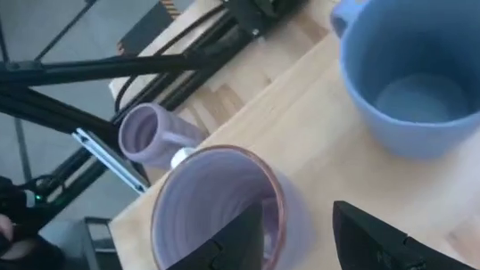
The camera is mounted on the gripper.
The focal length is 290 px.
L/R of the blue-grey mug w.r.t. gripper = right
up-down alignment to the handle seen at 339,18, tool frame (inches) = up 3
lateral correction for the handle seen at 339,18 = right
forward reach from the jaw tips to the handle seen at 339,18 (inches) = 3
